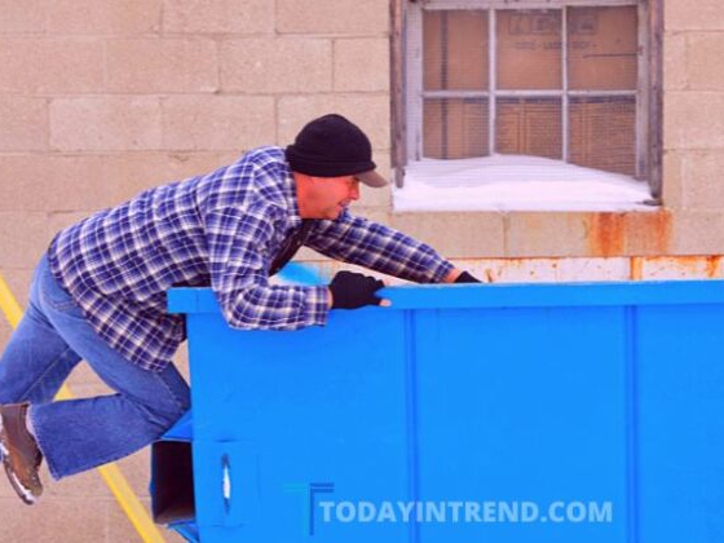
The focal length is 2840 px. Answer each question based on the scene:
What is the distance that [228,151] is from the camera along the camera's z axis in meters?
12.0

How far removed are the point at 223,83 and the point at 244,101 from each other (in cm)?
12

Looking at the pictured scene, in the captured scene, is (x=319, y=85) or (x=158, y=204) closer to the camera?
(x=158, y=204)

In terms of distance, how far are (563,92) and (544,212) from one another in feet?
2.36

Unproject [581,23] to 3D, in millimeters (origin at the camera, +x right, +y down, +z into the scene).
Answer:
(946, -1069, 12252)

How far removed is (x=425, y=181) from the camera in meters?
12.2

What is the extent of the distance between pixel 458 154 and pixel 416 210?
0.61 m

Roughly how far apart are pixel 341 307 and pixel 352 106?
17.4ft

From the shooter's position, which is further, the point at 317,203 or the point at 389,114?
the point at 389,114

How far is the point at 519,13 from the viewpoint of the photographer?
40.3ft

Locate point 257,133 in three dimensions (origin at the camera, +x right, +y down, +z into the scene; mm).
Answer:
(-436, -577, 11914)

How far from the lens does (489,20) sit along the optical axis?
485 inches

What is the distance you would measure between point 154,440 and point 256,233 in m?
0.91

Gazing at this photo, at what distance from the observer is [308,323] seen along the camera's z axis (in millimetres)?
6581

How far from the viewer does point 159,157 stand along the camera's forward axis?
11983 mm

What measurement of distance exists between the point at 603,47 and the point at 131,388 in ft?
17.1

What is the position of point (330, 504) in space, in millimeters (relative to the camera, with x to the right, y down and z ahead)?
(-76, 559, 6803)

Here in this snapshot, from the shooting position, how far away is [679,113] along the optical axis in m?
11.7

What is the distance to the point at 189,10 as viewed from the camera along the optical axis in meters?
11.9

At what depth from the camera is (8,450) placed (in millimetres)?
7496

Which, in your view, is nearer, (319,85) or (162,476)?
(162,476)
